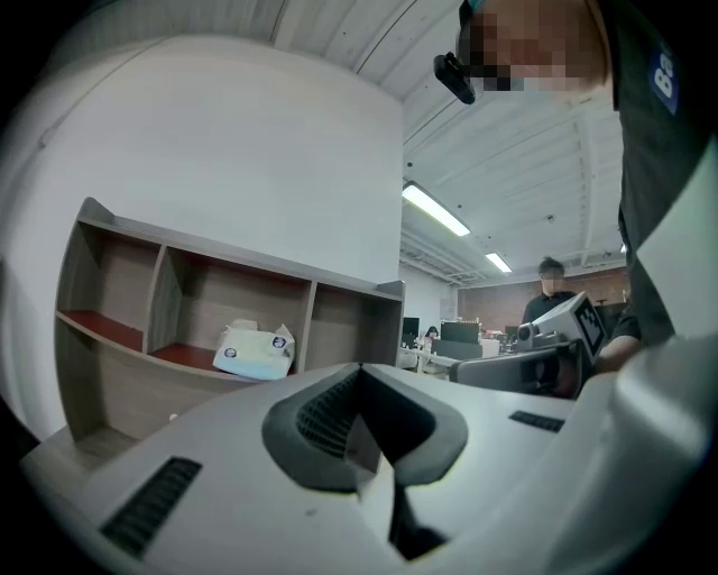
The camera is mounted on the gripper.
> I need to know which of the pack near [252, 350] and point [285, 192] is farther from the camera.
point [285, 192]
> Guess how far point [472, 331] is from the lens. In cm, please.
213.1 cm
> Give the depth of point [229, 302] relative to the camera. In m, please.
0.356 m
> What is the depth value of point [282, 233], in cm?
45.2 cm
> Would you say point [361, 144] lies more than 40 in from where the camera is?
nope
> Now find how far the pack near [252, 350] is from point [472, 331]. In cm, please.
266.5 cm
